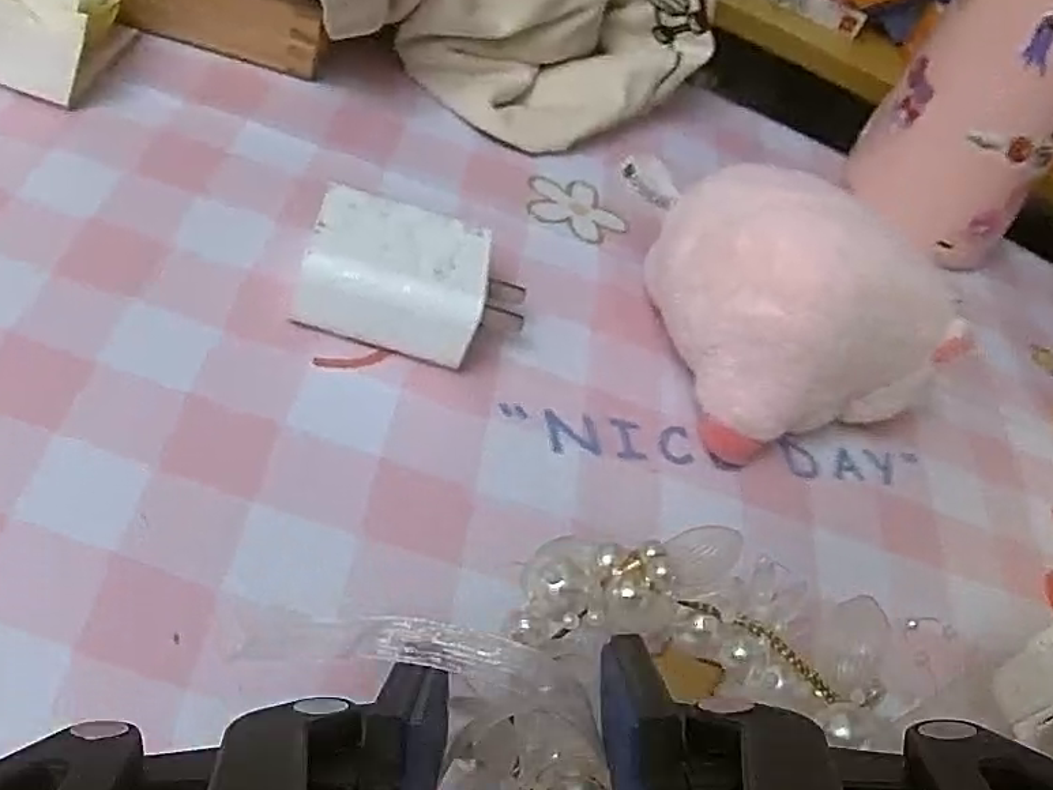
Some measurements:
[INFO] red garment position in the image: Red garment not found.
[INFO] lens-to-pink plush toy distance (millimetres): 277
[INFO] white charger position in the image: <395, 281>
